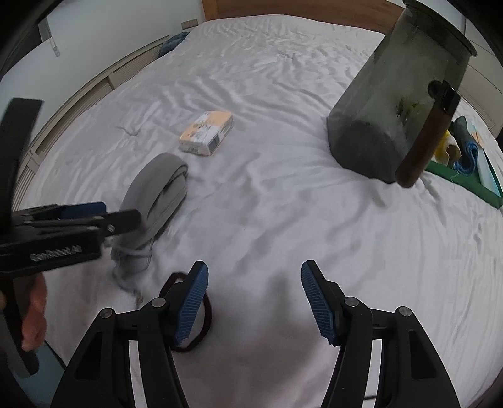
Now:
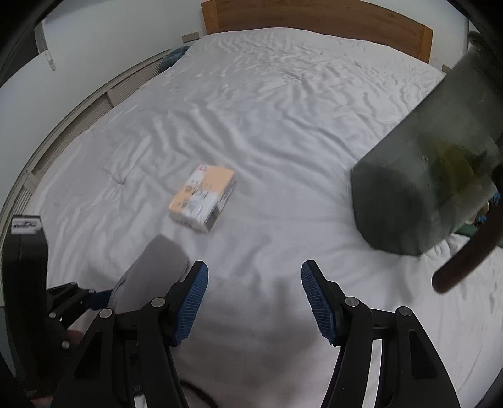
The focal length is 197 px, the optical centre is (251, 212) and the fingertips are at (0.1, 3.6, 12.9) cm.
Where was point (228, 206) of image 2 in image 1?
[227, 138]
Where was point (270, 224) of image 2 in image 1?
[260, 146]
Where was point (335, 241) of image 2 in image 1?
[312, 157]
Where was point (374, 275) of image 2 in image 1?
[346, 183]
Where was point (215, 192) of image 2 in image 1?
[217, 125]
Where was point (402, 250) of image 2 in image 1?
[373, 174]
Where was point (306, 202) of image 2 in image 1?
[288, 133]
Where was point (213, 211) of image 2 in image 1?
[215, 137]
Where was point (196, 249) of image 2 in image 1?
[200, 167]
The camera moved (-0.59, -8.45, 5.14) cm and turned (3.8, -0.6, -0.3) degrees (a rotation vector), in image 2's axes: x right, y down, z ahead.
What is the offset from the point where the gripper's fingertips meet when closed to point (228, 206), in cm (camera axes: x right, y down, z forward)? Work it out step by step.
Same point in image 1: (227, 138)
Lens distortion: too large to triangulate
Depth by eye: about 22.9 cm
Right of the camera = (x - centre x) * depth / focal length = (228 - 251) * 22.9 / 197 = -2.7 cm
Down from the camera = (y - centre y) * depth / focal length = (206 - 212) * 22.9 / 197 = -0.7 cm
From the fingertips = (right, down, depth) - fingertips = (-2.7, -0.7, 22.9) - (0.1, 3.6, 12.9) = (-2.8, -4.3, 10.0) cm
Between the fingers? no
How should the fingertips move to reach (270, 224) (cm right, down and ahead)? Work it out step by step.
Same point in image 1: (260, 146)
Lens distortion: small
Without the rotation = (260, 146) rotated by (-3.8, 0.6, 0.3) degrees = (262, 160)
Disparity in y = 160 - 224 = -64 px
Pixels from centre = 160 - 212 = -52 px
Depth = (focal length * move down - pixels from centre * move ahead) / disparity = (197 * (-8.45) - (-52) * 5.14) / (-64) = (-1664.65 - (-267.28)) / (-64) = -1397.37 / (-64) = 21.8 cm
Right of the camera = (x - centre x) * depth / focal length = (270 - 251) * 21.8 / 197 = 2.1 cm
Down from the camera = (y - centre y) * depth / focal length = (224 - 212) * 21.8 / 197 = 1.3 cm
From the fingertips = (right, down, depth) - fingertips = (2.1, 1.3, 21.8) - (0.1, 3.6, 12.9) = (2.0, -2.3, 8.9) cm
Between the fingers? no
